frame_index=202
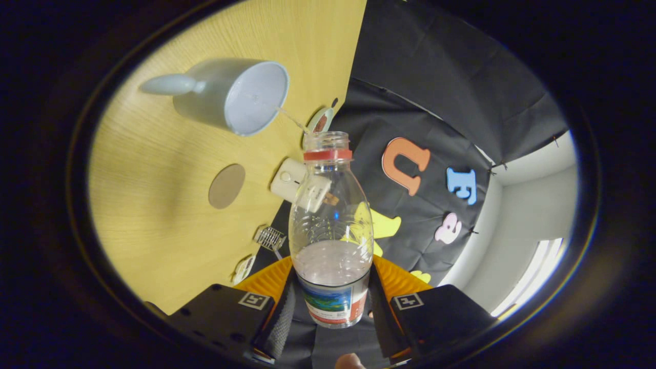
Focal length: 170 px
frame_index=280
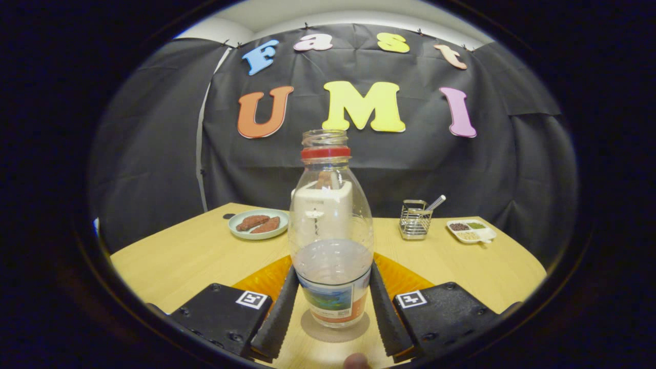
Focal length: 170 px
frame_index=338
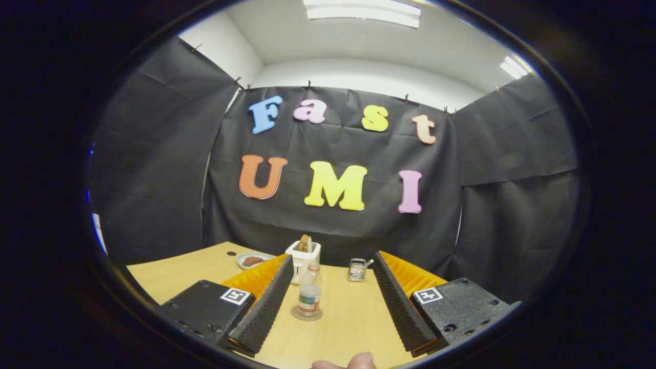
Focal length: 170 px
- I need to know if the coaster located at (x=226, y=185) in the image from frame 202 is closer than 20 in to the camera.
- yes
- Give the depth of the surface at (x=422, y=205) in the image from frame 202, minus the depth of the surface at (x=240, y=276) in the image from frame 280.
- 26.3 in
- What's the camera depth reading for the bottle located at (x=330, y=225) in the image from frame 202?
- 3.8 in
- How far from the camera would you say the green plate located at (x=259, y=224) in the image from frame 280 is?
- 19.4 in
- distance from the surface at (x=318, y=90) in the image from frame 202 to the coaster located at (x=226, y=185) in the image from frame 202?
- 19.2 in
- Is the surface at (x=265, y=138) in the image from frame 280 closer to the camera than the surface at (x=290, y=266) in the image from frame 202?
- no
